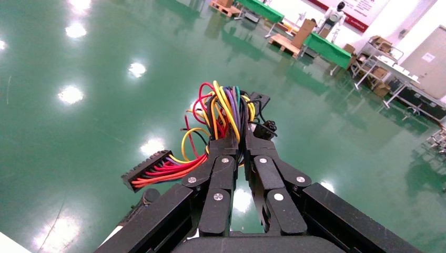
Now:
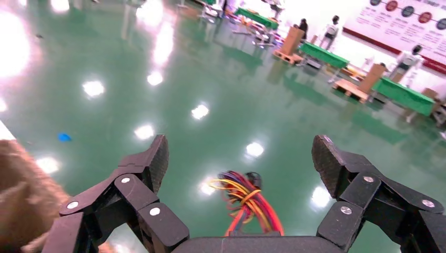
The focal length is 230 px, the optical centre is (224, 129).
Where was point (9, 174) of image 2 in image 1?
out of view
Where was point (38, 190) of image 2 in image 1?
out of view
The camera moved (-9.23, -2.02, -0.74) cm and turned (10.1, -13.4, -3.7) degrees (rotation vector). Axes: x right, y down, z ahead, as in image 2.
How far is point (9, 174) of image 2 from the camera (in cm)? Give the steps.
In image 1: out of view, so can't triangulate
Depth: about 30.4 cm
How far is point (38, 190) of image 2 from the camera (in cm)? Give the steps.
In image 1: out of view, so can't triangulate
Depth: about 29.2 cm
